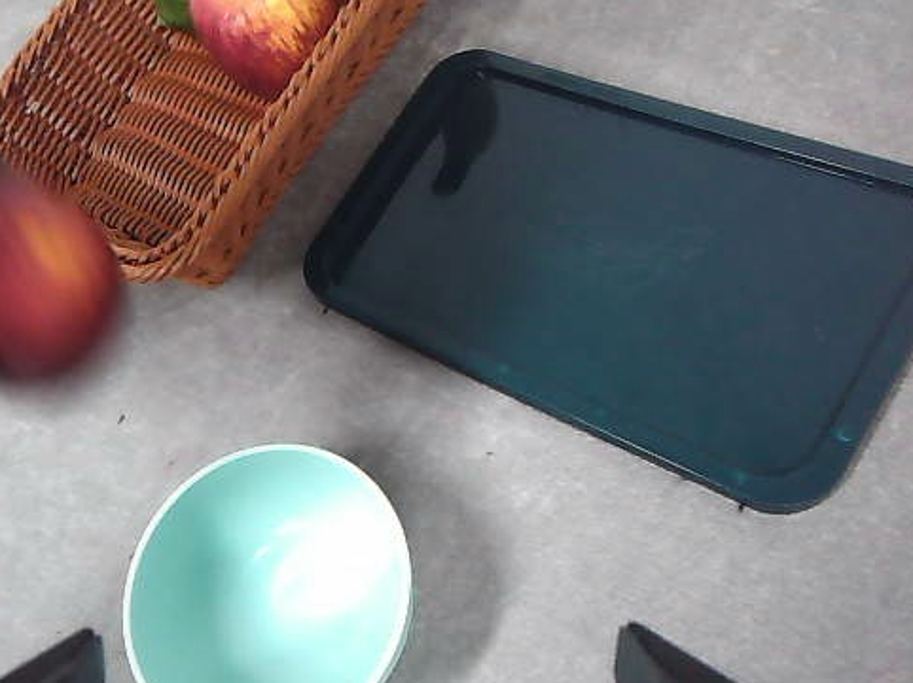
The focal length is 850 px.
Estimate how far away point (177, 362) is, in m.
0.454
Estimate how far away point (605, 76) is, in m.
0.434
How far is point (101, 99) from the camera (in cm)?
51.9
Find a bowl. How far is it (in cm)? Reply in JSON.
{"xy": [266, 608], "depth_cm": 38.5}
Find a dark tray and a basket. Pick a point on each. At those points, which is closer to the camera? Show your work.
Dark tray: pixel (699, 286), depth ≈ 37.4 cm
Basket: pixel (110, 110), depth ≈ 52.3 cm
Comparison: 37.4 < 52.3
Closer: dark tray
